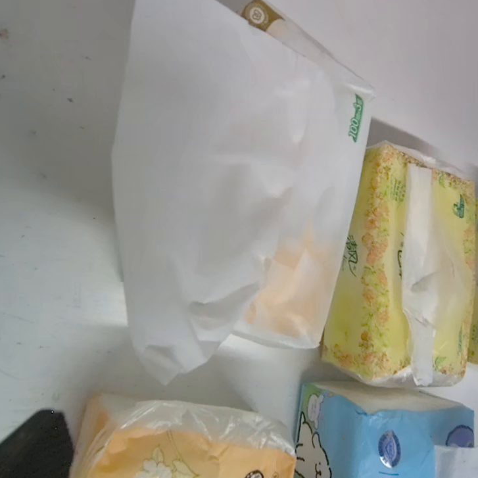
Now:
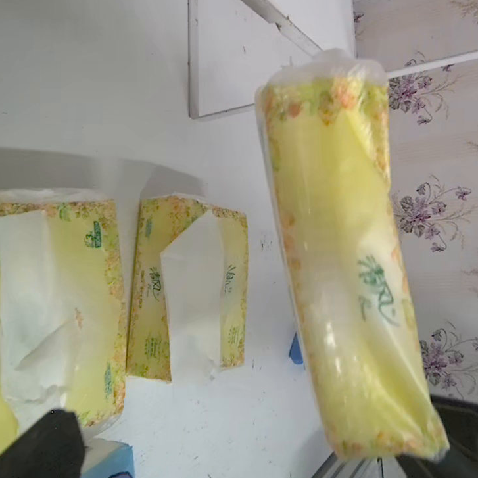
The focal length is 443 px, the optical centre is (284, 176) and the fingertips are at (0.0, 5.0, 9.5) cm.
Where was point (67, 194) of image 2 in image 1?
[443, 165]
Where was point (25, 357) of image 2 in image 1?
[414, 284]
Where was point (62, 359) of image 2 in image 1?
[434, 299]
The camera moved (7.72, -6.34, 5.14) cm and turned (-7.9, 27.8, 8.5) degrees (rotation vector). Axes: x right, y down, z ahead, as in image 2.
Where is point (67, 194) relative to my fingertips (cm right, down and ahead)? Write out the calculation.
Match in image 1: (443, 165)
Lens distortion: small
Without the rotation = (443, 165) rotated by (7.9, -27.8, -8.5) degrees = (215, 97)
Disparity in x = 215 − 67 = 148 px
Pixels from centre = 215 − 284 = -69 px
Depth = (focal length × move right − pixels from centre × move ahead) ÷ disparity = (443 × 7.72 − (-69) × 5.14) ÷ 148 = (3419.96 − (-354.66)) ÷ 148 = 3774.62 ÷ 148 = 25.5 cm
Right of the camera = (x − centre x) × depth ÷ focal length = (67 − 284) × 25.5 ÷ 443 = -12.5 cm
Down from the camera = (y − centre y) × depth ÷ focal length = (194 − 176) × 25.5 ÷ 443 = 1.0 cm
Offset = (right, down, depth) − fingertips = (-12.5, 1.0, 25.5) − (0.0, 5.0, 9.5) = (-12.5, -4.0, 16.0) cm
Between the fingers? no
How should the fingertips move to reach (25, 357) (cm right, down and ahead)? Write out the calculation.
Match in image 1: (414, 284)
Lens distortion: small
Without the rotation = (414, 284) rotated by (7.9, -27.8, -8.5) degrees = (204, 215)
Disparity in x = 204 − 25 = 179 px
Pixels from centre = 204 − 284 = -80 px
Depth = (focal length × move right − pixels from centre × move ahead) ÷ disparity = (443 × 7.72 − (-80) × 5.14) ÷ 179 = (3419.96 − (-411.2)) ÷ 179 = 3831.16 ÷ 179 = 21.4 cm
Right of the camera ≈ -12.5 cm
Down from the camera ≈ 8.2 cm
Offset = (right, down, depth) − fingertips = (-12.5, 8.2, 21.4) − (0.0, 5.0, 9.5) = (-12.5, 3.2, 11.9) cm
Between the fingers? no
